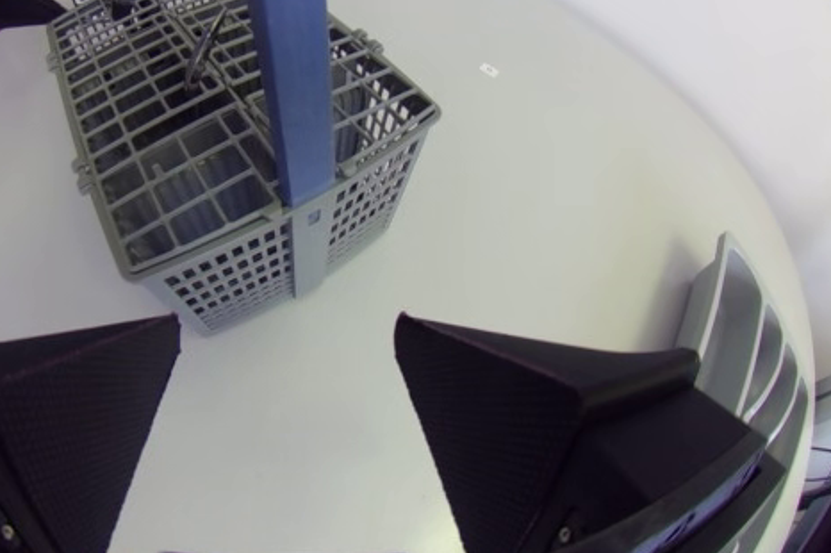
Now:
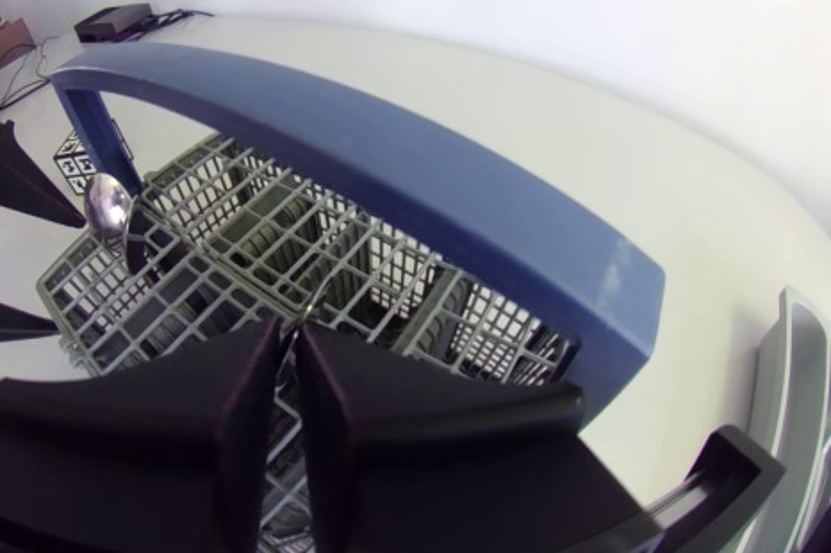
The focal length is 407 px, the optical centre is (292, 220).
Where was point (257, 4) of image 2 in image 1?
out of view
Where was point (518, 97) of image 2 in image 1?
[506, 6]
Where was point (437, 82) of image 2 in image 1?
out of view
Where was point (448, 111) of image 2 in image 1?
[438, 0]
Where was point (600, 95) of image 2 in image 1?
[586, 28]
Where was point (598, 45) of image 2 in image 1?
out of view
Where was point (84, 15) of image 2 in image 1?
out of view
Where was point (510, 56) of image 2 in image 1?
out of view
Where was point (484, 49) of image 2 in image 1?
out of view
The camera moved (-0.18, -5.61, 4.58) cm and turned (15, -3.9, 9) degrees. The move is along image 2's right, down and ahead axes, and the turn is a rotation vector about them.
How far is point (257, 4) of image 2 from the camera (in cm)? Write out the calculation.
Same point in image 1: out of view, so can't triangulate
Depth by eye ≈ 72.3 cm
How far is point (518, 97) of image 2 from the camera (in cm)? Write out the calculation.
Same point in image 1: (506, 6)
Lens distortion: too large to triangulate
Depth by eye ≈ 41.9 cm
